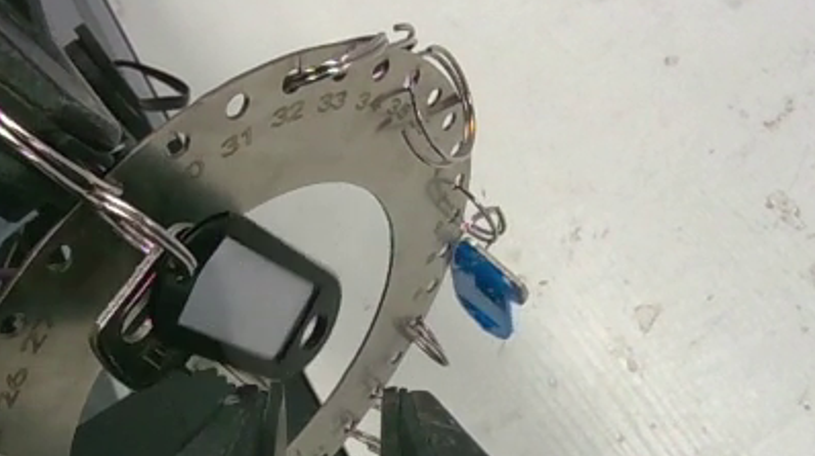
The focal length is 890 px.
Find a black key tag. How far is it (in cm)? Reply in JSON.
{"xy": [248, 313], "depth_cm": 13.5}
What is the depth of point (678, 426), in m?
0.369
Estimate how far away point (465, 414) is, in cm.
39.8
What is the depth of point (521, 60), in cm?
47.6
